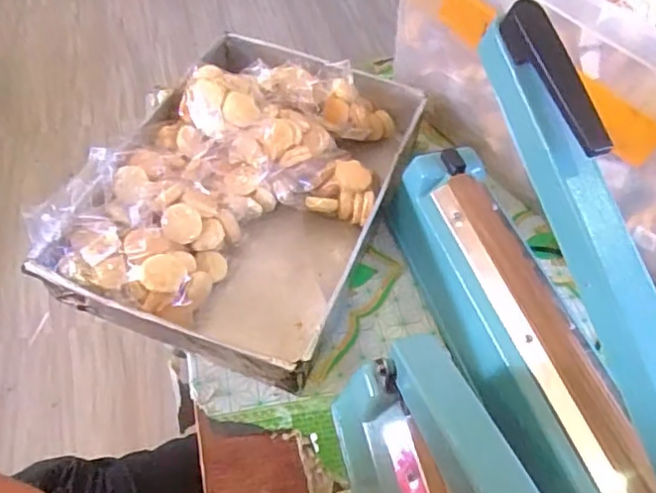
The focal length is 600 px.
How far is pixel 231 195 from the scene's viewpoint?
54.2cm

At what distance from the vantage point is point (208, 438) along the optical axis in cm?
45.0

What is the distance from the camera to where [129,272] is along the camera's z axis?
488mm

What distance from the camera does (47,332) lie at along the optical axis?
1.210m

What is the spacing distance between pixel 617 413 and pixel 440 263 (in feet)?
0.575

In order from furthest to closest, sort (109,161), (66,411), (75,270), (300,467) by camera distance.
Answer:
(66,411)
(109,161)
(75,270)
(300,467)

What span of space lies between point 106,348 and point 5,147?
2.701 feet

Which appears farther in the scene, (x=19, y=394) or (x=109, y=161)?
(x=19, y=394)

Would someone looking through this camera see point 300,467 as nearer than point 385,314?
Yes

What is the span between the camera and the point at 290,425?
0.457 meters

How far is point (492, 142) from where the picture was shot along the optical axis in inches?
24.19

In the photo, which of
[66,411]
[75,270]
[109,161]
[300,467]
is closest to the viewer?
[300,467]

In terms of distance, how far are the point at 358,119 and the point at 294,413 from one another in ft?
1.000

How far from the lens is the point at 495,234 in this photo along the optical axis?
48.6cm

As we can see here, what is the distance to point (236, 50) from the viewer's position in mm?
670

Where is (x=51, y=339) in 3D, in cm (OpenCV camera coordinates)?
(-55.1, 18.5, 120.6)

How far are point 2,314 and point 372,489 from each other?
105.4 cm

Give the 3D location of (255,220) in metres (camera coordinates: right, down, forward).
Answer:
(-0.069, -0.025, 0.576)

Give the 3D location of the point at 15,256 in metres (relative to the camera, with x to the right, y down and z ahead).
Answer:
(-0.659, 0.021, 1.278)

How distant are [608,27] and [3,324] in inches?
47.51

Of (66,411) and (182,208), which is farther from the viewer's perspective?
(66,411)

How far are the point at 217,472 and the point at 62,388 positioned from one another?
0.843 meters

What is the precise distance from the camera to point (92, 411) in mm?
1131
